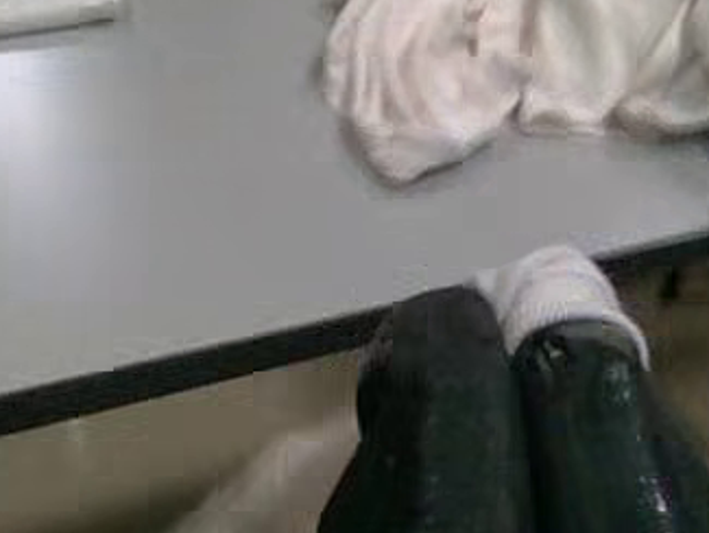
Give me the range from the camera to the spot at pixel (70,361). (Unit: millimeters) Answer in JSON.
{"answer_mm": 292}
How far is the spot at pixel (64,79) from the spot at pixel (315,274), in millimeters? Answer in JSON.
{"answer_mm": 201}
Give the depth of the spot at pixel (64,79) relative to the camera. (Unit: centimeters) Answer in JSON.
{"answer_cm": 45.5}
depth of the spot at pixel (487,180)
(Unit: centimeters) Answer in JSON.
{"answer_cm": 39.3}
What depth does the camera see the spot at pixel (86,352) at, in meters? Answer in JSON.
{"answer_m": 0.295}
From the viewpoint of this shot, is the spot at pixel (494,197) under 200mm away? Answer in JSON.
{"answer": false}
